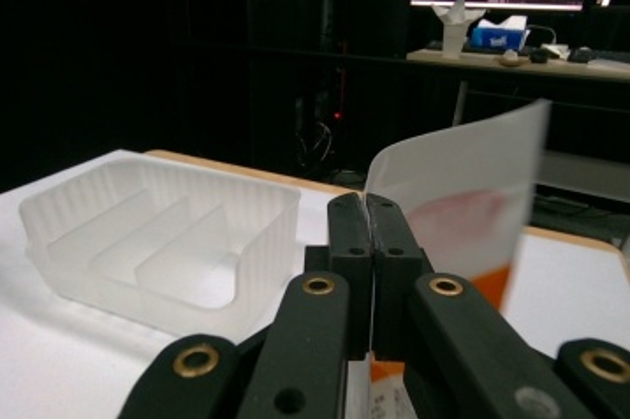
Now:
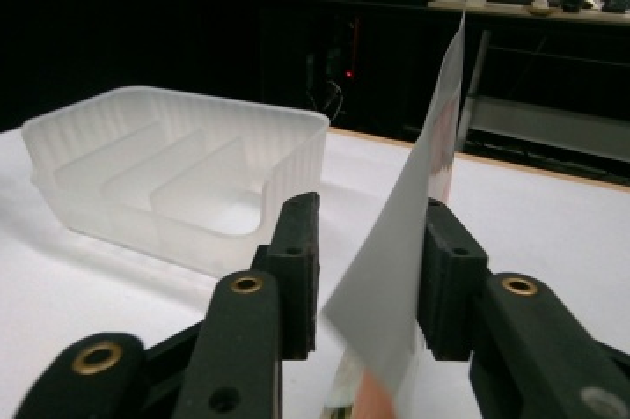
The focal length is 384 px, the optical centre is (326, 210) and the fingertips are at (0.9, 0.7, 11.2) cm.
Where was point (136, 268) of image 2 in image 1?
[121, 335]
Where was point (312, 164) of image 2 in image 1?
[287, 234]
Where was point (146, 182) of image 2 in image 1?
[134, 252]
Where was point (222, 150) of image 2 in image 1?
[206, 218]
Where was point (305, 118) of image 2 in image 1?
[282, 190]
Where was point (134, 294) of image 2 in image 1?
[119, 362]
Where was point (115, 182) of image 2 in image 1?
[104, 255]
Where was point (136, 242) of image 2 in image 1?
[122, 309]
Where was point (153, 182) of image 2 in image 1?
[140, 251]
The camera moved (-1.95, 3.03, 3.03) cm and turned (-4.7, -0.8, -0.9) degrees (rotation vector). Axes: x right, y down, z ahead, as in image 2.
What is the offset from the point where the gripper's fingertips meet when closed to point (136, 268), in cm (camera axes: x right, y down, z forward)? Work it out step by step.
In image 1: (121, 335)
Lens distortion: small
With the camera's turn undone = (121, 335) rotated by (4.7, 0.8, 0.9) degrees = (131, 297)
Disparity in y = 297 - 268 = 29 px
Pixels from centre = 297 - 210 = 87 px
Depth = (focal length * move down - pixels from centre * move ahead) / disparity = (384 * 3.03 - 87 * 3.03) / 29 = (1163.52 - 263.61) / 29 = 899.91 / 29 = 31.0 cm
Right of the camera = (x - centre x) * depth / focal length = (136 - 326) * 31.0 / 384 = -15.3 cm
Down from the camera = (y - centre y) * depth / focal length = (268 - 210) * 31.0 / 384 = 4.7 cm
Offset = (right, down, depth) - fingertips = (-15.3, 4.7, 31.0) - (0.9, 0.7, 11.2) = (-16.2, 4.0, 19.8) cm
Between the fingers? no
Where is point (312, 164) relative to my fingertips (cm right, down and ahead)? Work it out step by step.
In image 1: (287, 234)
Lens distortion: small
With the camera's turn undone = (287, 234) rotated by (4.7, 0.8, 0.9) degrees = (292, 202)
Disparity in y = 202 - 164 = 38 px
Pixels from centre = 202 - 210 = -8 px
Depth = (focal length * move down - pixels from centre * move ahead) / disparity = (384 * 3.03 - (-8) * 3.03) / 38 = (1163.52 - (-24.24)) / 38 = 1187.76 / 38 = 31.3 cm
Right of the camera = (x - centre x) * depth / focal length = (312 - 326) * 31.3 / 384 = -1.1 cm
Down from the camera = (y - centre y) * depth / focal length = (164 - 210) * 31.3 / 384 = -3.7 cm
Offset = (right, down, depth) - fingertips = (-1.1, -3.7, 31.3) - (0.9, 0.7, 11.2) = (-2.0, -4.4, 20.1) cm
Between the fingers? no
